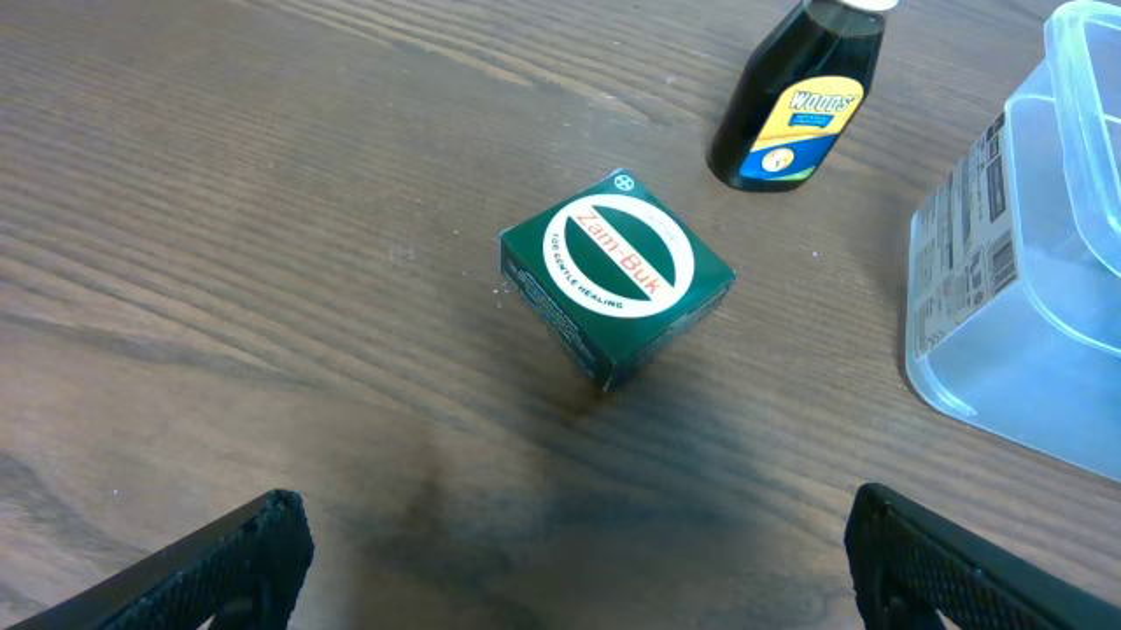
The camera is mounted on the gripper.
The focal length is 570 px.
In the wrist camera image, which vertical direction is the green Zam-Buk box at (608, 265) from the bottle? Reply with down or up.

down

right or left: where does the green Zam-Buk box at (608, 265) have to go to get to the bottle?

right

Does the width of the green Zam-Buk box at (608, 265) fall short of 30 millimetres?

no

